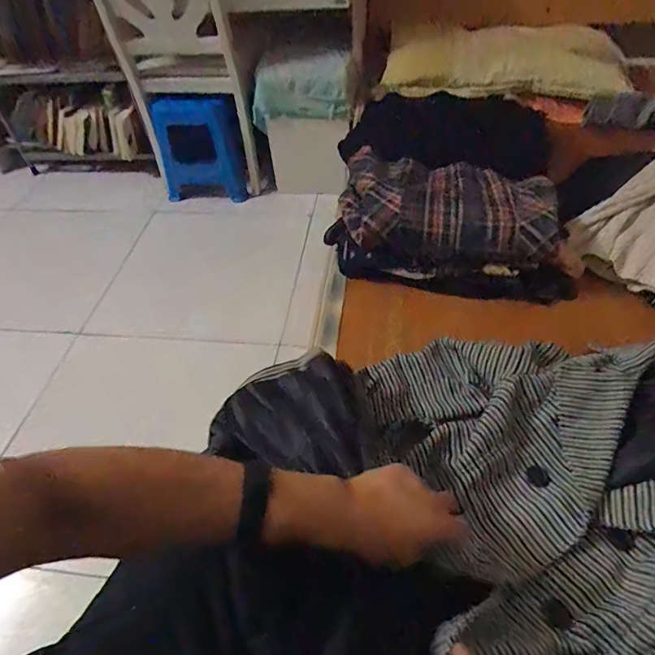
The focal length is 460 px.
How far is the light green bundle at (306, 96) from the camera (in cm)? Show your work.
Opposite edges: (252, 103), (349, 103)
Physical size: about 30.6 cm
Size in pixels = 349 - 252 = 97 px
Depth = focal length * physical size / size in pixels = 460 * 30.6 / 97 = 145.1 cm
